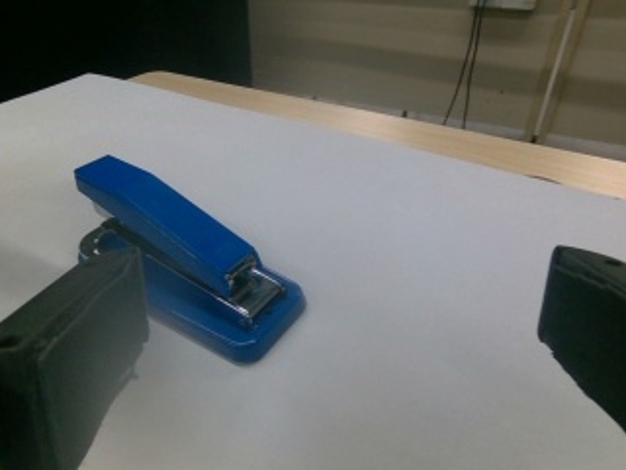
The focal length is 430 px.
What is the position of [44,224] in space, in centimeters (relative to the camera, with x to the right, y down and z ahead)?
(-18.1, -0.7, 28.2)

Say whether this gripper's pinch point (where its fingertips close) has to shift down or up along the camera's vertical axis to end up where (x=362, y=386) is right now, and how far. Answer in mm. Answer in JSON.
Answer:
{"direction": "down", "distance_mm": 57}

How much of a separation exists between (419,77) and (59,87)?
114.8cm

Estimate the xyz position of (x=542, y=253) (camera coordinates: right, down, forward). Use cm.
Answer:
(12.8, 1.0, 23.8)

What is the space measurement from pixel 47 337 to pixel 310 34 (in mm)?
1615

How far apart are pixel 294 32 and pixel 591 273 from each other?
162.8cm

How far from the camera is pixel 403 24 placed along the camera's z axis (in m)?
1.328

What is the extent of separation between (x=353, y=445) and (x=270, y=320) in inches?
2.51

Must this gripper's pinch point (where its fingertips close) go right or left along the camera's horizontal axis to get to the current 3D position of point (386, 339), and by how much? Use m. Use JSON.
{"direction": "right", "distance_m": 0.027}

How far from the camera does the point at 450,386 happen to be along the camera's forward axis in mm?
176

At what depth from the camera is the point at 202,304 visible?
0.200 meters

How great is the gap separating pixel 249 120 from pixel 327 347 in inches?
10.78

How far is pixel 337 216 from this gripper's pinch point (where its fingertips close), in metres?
0.163

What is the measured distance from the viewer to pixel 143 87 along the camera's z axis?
1.639ft

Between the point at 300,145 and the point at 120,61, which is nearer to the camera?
the point at 300,145

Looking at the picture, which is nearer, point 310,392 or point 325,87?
point 310,392

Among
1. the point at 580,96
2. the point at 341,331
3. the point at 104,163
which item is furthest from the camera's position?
the point at 580,96

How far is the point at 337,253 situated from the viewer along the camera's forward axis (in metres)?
0.245

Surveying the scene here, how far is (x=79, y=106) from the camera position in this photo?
0.459 metres

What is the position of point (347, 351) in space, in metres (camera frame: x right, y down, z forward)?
(0.015, 0.052, 0.192)

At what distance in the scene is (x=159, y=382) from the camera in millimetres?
182

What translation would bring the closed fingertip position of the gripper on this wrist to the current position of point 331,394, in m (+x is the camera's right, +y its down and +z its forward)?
(0.001, 0.059, 0.063)

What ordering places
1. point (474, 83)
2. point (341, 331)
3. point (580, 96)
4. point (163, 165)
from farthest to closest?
point (474, 83)
point (580, 96)
point (163, 165)
point (341, 331)

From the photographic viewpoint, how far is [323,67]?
154.4cm

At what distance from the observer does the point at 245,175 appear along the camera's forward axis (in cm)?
32.2

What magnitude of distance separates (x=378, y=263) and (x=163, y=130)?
10.31 inches

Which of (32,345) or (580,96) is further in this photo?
(580,96)
